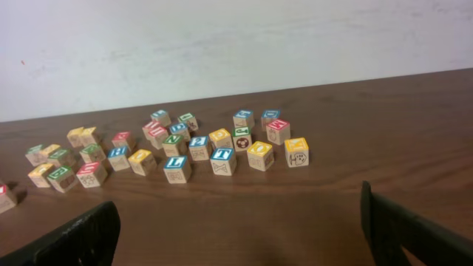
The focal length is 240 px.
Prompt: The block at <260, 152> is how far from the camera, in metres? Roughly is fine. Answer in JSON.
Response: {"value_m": 0.35}

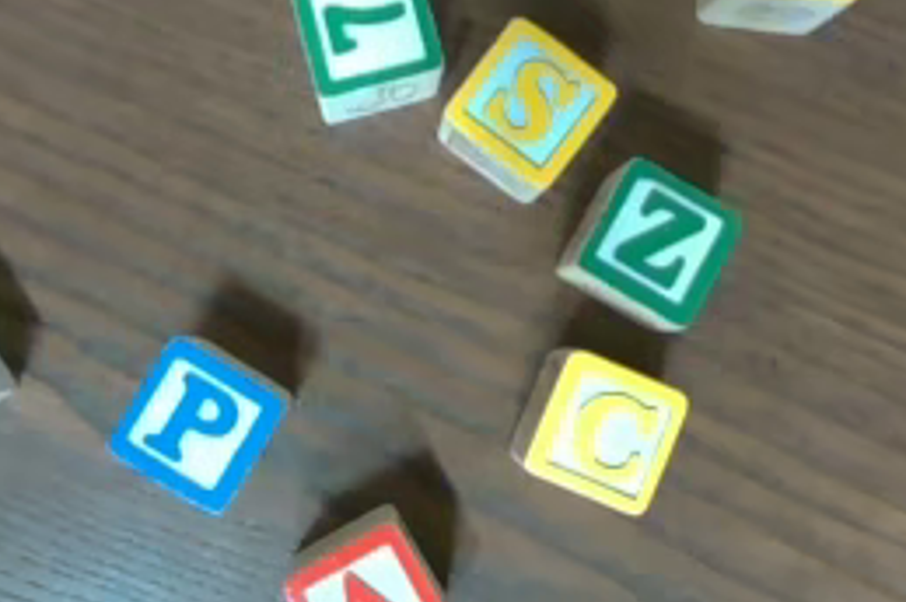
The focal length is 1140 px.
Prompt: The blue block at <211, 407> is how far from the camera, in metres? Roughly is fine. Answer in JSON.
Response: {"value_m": 0.26}

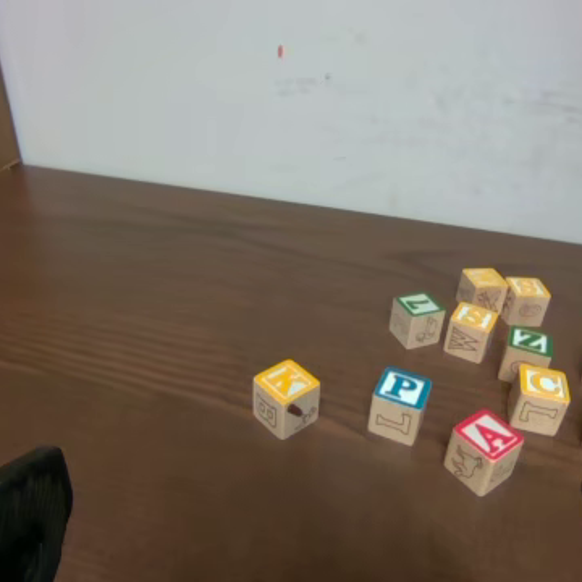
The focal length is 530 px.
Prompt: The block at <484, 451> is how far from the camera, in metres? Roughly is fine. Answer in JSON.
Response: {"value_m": 0.28}

